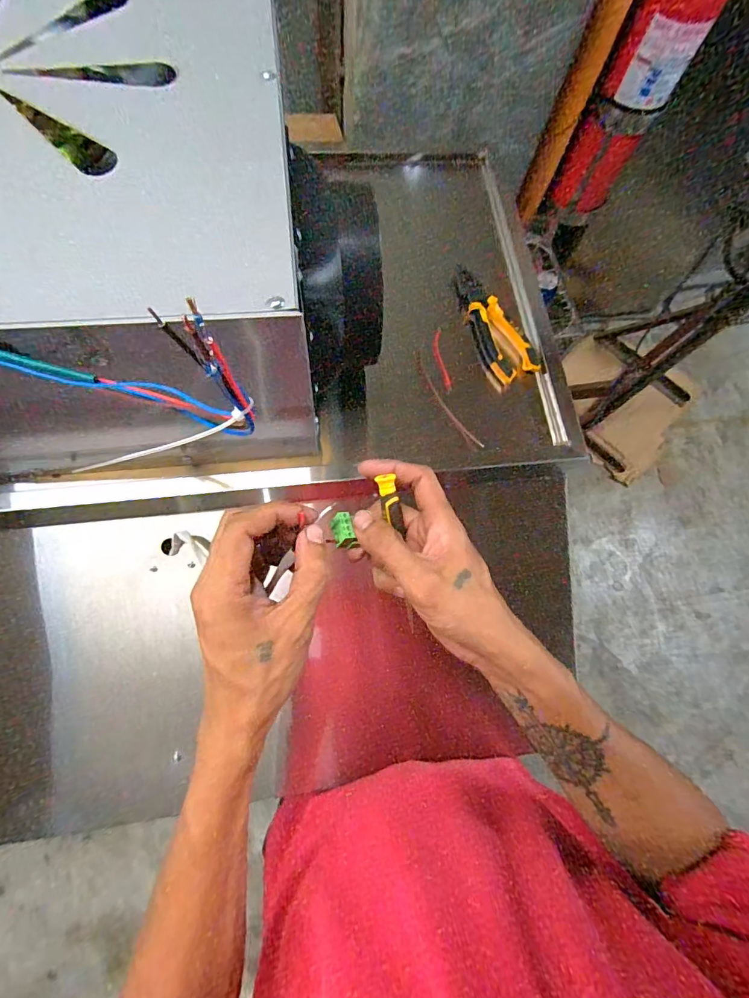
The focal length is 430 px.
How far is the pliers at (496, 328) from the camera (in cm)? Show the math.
Edge pixels: (457, 269), (534, 374)
Physical size across the line of sight ≈ 15.6 cm
Size in pixels = √((534 - 457)² + (374 - 269)²) = 130 px
Depth = focal length × physical size / size in pixels = 430 × 15.6 / 130 = 51.6 cm
